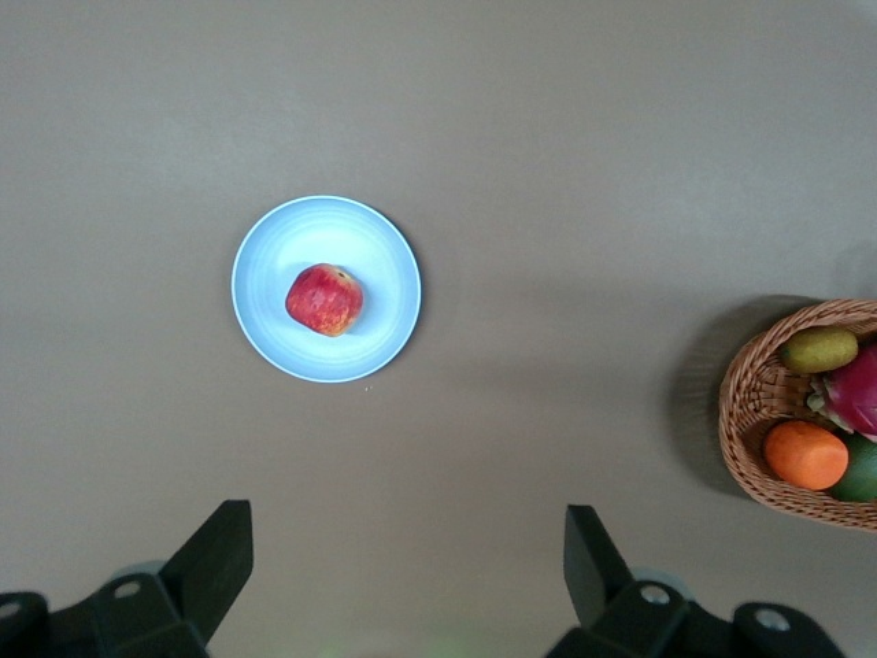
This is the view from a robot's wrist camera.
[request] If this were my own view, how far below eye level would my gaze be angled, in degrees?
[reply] 79
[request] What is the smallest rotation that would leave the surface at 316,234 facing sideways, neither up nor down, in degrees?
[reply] 83
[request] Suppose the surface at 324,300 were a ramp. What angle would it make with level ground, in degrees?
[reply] 16
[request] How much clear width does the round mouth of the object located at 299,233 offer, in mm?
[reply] 189
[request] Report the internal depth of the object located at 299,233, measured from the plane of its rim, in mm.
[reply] 17
